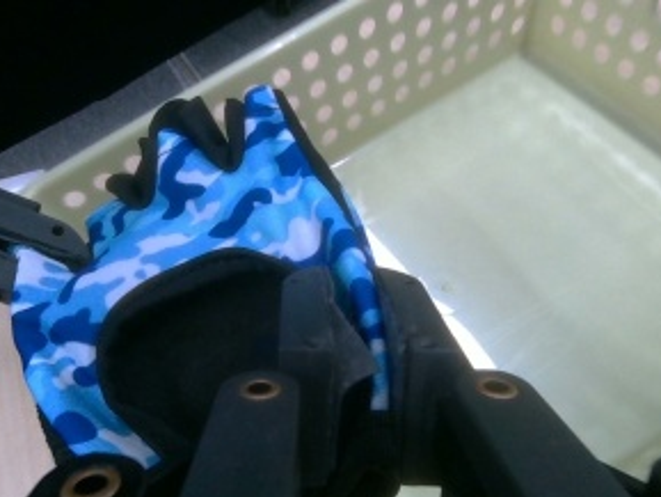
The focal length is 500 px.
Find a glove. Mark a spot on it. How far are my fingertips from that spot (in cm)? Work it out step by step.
Where the fingertips would meet: pixel (340, 303), depth ≈ 11.2 cm
Glove: pixel (229, 214), depth ≈ 10.1 cm
Ahead = object depth - fingertip depth = 10.1 - 11.2 = -1.1 cm
Right of the fingertips ≈ -2.3 cm
Down from the fingertips ≈ -1.9 cm
Total distance = √(ahead² + right² + down²) = √((-1.1)² + (-2.3)² + (-1.9)²) = 3.2 cm
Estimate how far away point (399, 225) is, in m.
0.247
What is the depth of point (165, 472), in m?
0.060
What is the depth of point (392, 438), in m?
0.076
